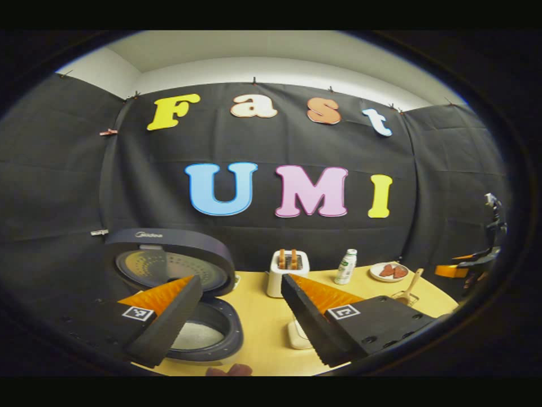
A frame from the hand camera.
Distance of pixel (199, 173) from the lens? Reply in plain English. Estimated at 78.1 cm.
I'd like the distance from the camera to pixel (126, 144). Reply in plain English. It's 71.4 cm away.
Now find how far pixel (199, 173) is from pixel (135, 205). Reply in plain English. My estimate is 41.9 cm.
